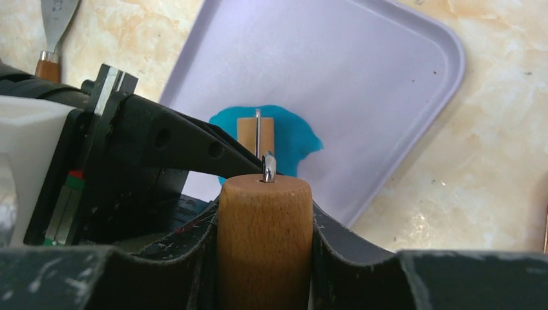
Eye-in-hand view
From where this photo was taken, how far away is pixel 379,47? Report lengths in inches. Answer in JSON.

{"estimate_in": 8.4}

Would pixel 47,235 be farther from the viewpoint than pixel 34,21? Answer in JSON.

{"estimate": false}

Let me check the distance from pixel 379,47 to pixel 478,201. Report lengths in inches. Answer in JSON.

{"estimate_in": 5.3}

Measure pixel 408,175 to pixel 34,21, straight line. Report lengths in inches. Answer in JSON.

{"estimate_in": 19.6}

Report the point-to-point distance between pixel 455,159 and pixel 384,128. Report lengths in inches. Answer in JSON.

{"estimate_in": 2.1}

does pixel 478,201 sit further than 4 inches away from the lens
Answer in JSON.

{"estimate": true}

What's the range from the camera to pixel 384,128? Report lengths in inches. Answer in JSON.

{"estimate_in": 8.5}

